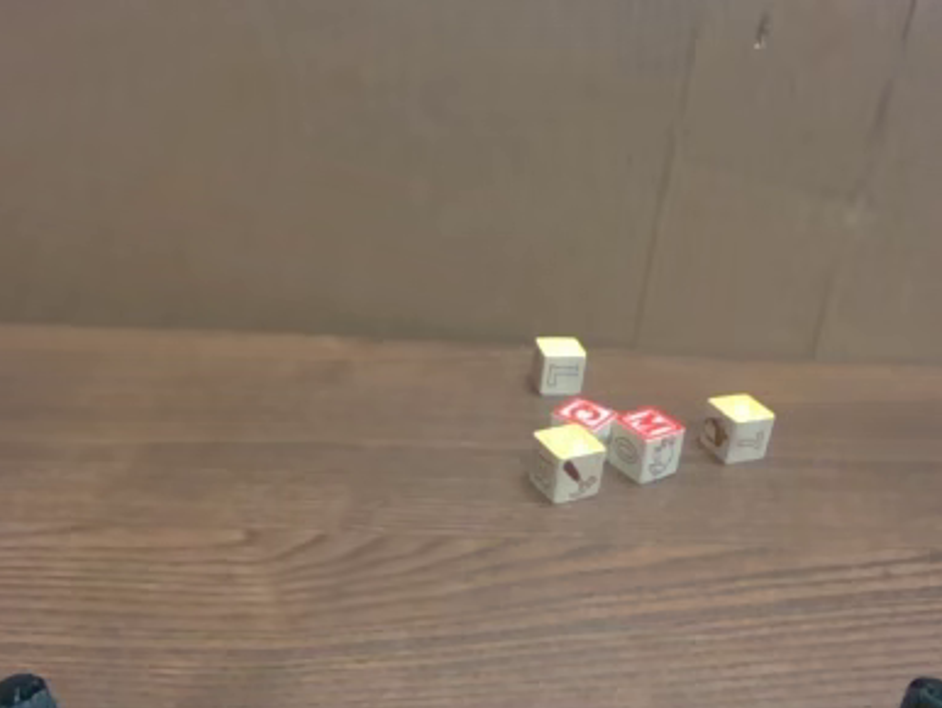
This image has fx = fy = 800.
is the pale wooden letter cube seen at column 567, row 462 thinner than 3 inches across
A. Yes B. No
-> A
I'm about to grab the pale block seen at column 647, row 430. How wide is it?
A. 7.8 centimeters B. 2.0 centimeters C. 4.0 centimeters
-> C
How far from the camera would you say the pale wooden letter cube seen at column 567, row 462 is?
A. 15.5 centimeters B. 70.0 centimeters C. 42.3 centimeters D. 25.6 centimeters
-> C
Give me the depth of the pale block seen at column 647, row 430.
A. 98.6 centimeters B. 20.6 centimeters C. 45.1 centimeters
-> C
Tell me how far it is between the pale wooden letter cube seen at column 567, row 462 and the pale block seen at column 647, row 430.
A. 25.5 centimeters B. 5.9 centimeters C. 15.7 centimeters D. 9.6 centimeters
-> B
